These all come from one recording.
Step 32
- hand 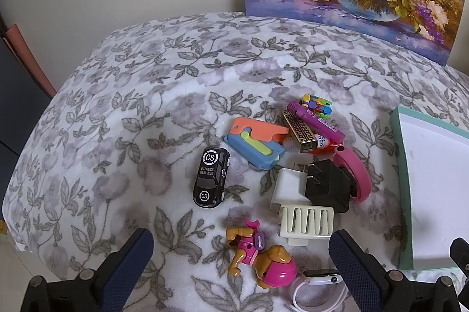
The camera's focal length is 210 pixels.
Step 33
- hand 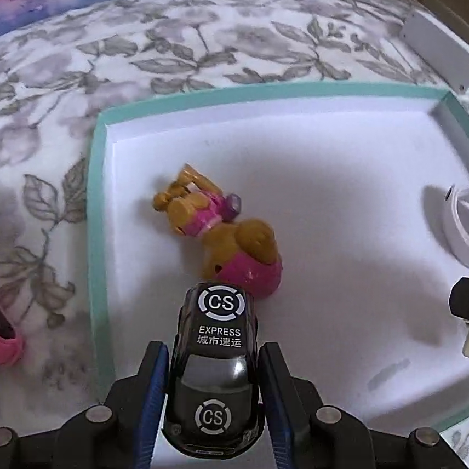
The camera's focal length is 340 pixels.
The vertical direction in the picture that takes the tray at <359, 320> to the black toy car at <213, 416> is down.
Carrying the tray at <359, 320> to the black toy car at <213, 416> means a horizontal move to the left in the frame.
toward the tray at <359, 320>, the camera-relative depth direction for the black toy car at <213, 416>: farther
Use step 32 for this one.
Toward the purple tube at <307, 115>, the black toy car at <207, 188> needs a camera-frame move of 4.5 inches to the right, 3.3 inches up and 0.4 inches forward.
